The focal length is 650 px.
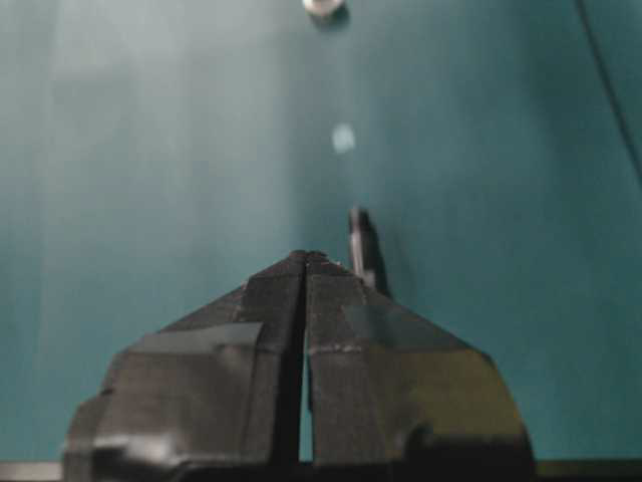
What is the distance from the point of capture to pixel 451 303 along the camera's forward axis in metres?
0.33

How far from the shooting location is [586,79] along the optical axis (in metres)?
0.36

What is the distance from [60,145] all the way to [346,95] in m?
0.17

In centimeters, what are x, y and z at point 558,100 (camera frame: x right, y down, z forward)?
(13.2, -8.2, 35.7)

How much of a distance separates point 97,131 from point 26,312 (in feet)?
0.38

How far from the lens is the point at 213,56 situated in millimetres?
398

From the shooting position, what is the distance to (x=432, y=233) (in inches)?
13.40

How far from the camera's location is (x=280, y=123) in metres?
0.38

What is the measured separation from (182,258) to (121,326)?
0.158ft

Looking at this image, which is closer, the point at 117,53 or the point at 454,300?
the point at 454,300

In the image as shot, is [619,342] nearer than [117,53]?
Yes

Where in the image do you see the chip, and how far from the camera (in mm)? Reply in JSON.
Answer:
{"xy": [343, 137], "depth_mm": 368}

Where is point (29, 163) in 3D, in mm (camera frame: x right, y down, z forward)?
(-172, -52, 390)

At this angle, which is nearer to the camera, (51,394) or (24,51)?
(51,394)

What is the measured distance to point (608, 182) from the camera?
33.9 cm

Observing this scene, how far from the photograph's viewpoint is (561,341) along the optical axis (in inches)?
12.38

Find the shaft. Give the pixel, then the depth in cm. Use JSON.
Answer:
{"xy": [360, 244], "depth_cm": 34.3}

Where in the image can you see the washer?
(323, 7)

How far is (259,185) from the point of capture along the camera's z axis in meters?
0.36

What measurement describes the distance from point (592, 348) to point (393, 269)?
0.10m
